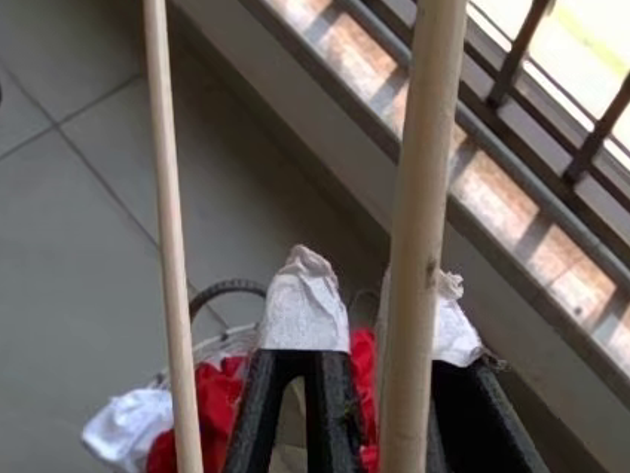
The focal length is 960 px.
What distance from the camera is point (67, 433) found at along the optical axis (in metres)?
1.224

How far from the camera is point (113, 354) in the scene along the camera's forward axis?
127.9cm

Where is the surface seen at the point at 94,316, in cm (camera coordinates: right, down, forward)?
(-29.7, 10.8, 130.4)

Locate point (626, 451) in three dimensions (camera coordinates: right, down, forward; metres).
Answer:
(0.363, 0.250, 1.125)

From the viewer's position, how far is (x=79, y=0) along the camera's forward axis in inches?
61.32

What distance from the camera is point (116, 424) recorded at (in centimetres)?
89.7

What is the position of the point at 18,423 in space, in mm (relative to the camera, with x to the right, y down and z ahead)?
(-380, 239, 1223)

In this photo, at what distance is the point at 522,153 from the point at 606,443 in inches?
14.07

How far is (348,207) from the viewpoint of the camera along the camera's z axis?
4.497 ft

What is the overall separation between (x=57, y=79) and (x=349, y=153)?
0.498 meters

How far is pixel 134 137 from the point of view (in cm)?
145.6

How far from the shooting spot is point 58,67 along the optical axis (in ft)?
4.904

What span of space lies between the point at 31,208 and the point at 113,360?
0.263 m

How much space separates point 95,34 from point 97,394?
589 mm

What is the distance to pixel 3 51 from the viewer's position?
1505 mm

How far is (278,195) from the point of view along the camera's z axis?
1.416 metres
